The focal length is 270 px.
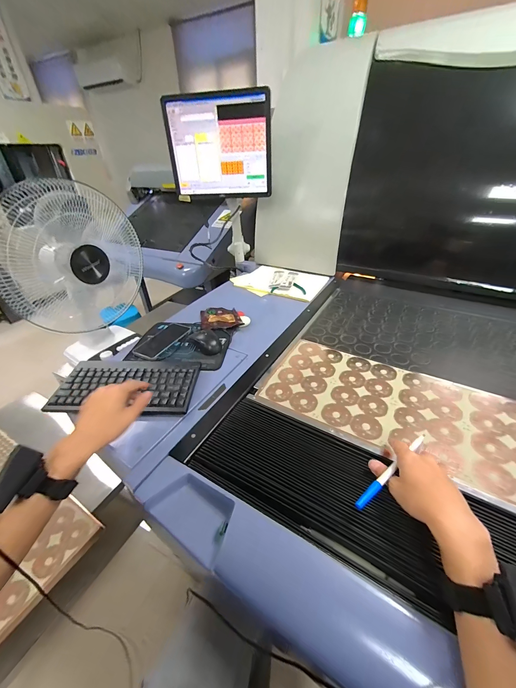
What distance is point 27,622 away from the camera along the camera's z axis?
2.091 ft

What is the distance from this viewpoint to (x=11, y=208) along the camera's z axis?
0.75 m

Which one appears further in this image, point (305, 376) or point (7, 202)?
point (7, 202)

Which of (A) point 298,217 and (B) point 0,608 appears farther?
(A) point 298,217

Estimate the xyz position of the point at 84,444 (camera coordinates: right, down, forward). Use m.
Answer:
(-0.248, 0.144, 0.387)

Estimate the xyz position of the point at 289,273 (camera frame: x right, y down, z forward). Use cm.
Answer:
(13.1, -29.2, 112.2)

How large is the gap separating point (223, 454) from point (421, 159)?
2.08m

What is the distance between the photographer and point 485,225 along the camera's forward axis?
1600 mm

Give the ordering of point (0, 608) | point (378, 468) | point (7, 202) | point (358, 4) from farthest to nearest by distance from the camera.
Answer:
point (358, 4) → point (7, 202) → point (0, 608) → point (378, 468)

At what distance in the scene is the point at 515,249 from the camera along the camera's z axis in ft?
4.88

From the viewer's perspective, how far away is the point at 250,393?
0.59 meters

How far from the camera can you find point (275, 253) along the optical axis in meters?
1.18

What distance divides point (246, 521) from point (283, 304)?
63.5 cm

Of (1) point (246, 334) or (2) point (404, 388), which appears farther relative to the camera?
(1) point (246, 334)

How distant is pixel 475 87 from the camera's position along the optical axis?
4.450ft

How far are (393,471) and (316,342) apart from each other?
39.7 centimetres

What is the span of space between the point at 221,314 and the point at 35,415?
2.664ft

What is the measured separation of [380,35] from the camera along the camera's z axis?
0.97 meters

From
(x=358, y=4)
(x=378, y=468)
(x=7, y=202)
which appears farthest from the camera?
(x=358, y=4)

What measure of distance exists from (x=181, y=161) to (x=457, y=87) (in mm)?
1524

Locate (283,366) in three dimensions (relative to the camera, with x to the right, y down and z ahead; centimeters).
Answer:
(6.1, 5.5, 65.6)

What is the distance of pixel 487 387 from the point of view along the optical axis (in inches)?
23.47

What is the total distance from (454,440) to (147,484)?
1.743 feet
